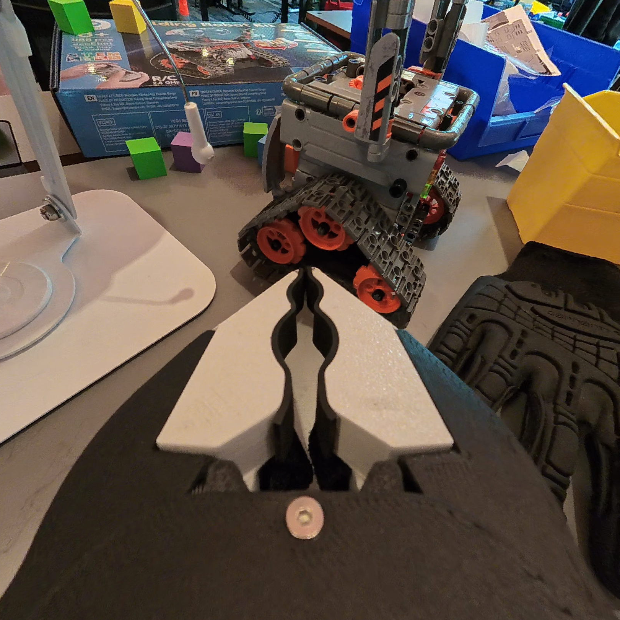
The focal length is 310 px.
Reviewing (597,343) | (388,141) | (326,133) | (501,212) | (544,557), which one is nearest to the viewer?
(544,557)

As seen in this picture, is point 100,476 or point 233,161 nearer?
point 100,476

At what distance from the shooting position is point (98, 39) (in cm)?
32.6

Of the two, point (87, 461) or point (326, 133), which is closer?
point (87, 461)

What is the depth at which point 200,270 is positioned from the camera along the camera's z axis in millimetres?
224

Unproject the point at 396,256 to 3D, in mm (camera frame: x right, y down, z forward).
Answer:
(52, -33, 184)

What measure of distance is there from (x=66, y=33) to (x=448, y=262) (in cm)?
47.3

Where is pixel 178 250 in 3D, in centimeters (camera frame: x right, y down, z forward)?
(-10.0, -4.6, 23.3)

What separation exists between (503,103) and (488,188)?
0.465ft

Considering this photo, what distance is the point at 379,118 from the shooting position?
13.2cm

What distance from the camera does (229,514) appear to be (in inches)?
1.98

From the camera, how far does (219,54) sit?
33.1cm

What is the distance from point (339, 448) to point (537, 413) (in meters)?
0.147

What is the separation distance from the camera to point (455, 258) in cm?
26.8

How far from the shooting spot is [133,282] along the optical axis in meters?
0.211

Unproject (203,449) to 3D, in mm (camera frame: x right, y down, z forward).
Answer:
(-22, 28, 64)

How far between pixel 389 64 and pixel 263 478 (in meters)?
0.189

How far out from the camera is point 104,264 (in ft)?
0.712

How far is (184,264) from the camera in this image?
0.741 ft

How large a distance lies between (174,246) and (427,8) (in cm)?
39.0

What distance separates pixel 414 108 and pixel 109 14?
117.2cm

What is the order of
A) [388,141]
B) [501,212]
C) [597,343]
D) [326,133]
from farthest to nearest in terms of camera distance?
[501,212] → [597,343] → [326,133] → [388,141]

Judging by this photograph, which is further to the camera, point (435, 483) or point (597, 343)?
point (597, 343)
